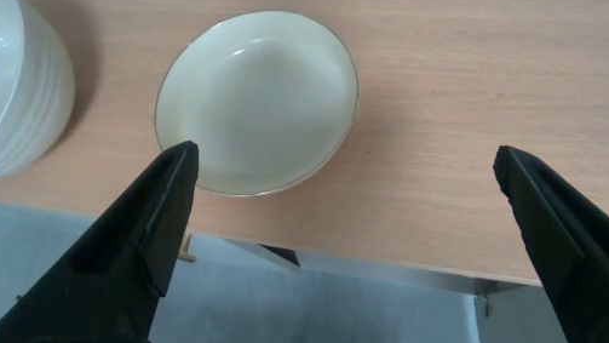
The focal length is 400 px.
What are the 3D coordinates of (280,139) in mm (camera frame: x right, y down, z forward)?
(-16, -22, 273)

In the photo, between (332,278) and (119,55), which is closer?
(119,55)

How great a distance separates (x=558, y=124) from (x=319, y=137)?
0.156 m

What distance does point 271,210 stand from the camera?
0.257 meters

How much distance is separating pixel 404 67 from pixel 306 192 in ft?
0.381

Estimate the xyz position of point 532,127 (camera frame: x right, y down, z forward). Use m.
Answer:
(0.148, -0.028, 0.252)

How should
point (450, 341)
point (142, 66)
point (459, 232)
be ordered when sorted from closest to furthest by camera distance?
point (459, 232) < point (142, 66) < point (450, 341)

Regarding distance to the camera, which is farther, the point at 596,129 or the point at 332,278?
the point at 332,278

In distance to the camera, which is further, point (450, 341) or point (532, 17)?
point (450, 341)

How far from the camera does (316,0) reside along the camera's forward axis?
32.0cm

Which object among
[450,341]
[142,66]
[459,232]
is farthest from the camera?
[450,341]

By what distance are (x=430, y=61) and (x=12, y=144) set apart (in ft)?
0.911

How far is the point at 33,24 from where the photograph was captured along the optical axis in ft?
0.834

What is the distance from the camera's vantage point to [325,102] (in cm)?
28.0

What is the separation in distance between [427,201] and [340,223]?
0.055 m

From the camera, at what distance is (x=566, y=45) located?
0.272 m

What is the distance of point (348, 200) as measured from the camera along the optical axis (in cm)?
25.2

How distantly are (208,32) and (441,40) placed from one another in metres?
0.171

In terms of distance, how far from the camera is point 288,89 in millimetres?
289

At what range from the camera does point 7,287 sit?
0.711 meters

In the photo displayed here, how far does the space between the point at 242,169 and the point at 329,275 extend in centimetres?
78.0

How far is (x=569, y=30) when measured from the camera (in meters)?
0.276

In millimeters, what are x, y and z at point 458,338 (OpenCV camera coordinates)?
(348, 378, 891)
